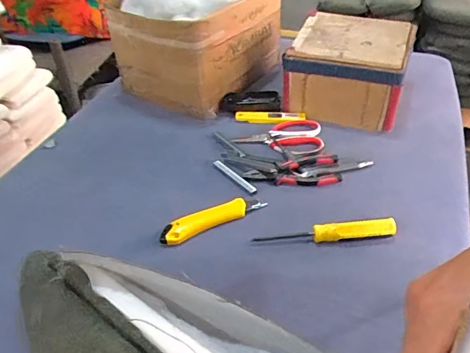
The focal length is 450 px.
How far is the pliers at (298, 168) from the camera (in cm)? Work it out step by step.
Edge pixels: (242, 173), (346, 170)
True size parallel to the image plane ≈ 17.1 cm
Apparent size = sqrt((346 - 242)^2 + (173 - 170)^2) = 104 px
Distance = focal length * true size / apparent size = 450 * 17.1 / 104 = 74.0 cm
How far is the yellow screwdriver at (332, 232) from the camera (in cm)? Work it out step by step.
Edge pixels: (250, 240), (397, 225)
True size parallel to the image plane ≈ 20.6 cm
Apparent size = sqrt((397 - 250)^2 + (240 - 225)^2) = 148 px
Distance = focal length * true size / apparent size = 450 * 20.6 / 148 = 62.6 cm
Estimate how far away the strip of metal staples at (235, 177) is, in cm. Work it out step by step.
Edge pixels: (214, 161), (255, 193)
True size parallel to the image plane ≈ 8.7 cm
Apparent size = sqrt((255 - 214)^2 + (193 - 161)^2) = 52 px
Distance = focal length * true size / apparent size = 450 * 8.7 / 52 = 75.3 cm
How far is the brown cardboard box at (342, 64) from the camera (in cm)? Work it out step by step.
Edge pixels: (283, 54), (403, 80)
True size parallel to the image plane ≈ 24.4 cm
Apparent size = sqrt((403 - 283)^2 + (80 - 54)^2) = 123 px
Distance = focal length * true size / apparent size = 450 * 24.4 / 123 = 89.3 cm
